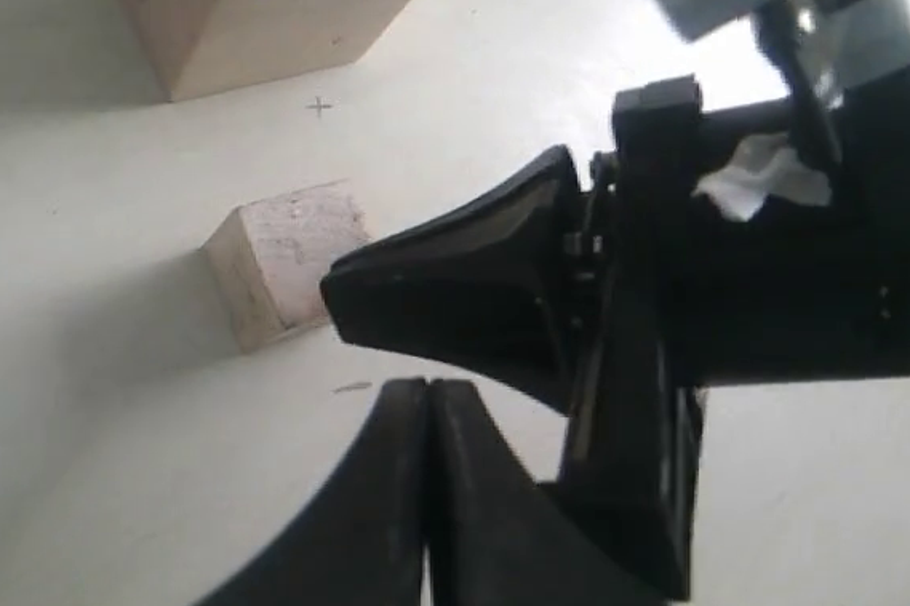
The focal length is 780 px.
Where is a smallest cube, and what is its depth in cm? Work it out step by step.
Pixel: (272, 255)
Edge pixels: (271, 198), (317, 325)
Size in the image = sqrt((317 - 271)^2 + (325 - 198)^2) = 135 px
True size ≈ 4.0 cm
Distance from the camera = focal length * true size / size in the image = 780 * 4.0 / 135 = 23.1 cm
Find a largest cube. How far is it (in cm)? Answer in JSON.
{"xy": [229, 15], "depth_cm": 22.5}
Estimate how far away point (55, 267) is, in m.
0.236
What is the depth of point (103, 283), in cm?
24.1
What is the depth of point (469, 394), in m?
0.110
